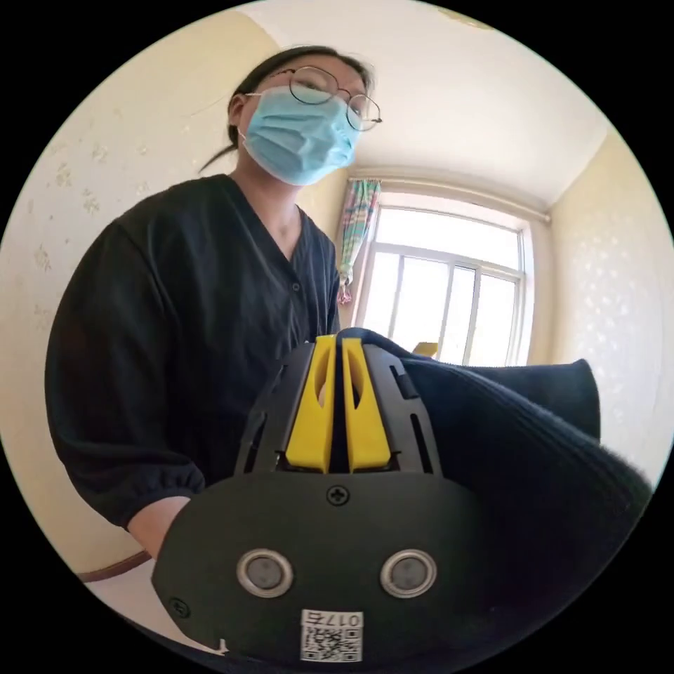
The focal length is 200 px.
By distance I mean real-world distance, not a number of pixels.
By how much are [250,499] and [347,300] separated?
2.136 m

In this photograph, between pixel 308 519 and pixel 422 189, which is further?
pixel 422 189

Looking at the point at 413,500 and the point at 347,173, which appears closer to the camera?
the point at 413,500

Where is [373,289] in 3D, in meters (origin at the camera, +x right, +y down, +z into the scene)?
(0.446, -0.650, 2.264)

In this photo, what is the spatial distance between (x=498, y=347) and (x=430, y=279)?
110.8 centimetres

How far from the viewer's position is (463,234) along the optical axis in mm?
1938

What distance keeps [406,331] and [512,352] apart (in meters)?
1.281

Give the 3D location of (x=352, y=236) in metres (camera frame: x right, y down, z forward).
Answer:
(0.175, -1.156, 1.919)

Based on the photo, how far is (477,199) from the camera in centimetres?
158.3

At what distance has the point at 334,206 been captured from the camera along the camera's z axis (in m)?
1.907

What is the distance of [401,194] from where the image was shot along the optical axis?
6.305ft

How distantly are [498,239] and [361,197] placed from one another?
5.955 feet

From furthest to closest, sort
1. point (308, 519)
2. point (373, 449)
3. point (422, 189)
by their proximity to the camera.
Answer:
point (422, 189) → point (373, 449) → point (308, 519)

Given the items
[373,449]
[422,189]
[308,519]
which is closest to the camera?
[308,519]

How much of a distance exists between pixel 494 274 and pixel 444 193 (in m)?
1.135

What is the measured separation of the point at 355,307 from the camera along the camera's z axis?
7.152 ft

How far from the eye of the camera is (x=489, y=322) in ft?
5.900

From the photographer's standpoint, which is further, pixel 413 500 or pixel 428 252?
pixel 428 252

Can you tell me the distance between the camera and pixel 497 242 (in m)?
1.778

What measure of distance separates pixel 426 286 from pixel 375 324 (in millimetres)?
742

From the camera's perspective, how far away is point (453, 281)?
1961 mm

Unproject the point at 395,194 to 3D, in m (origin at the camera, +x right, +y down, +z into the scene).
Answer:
(0.746, -1.857, 1.964)

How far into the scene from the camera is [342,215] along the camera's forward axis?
201.9 cm
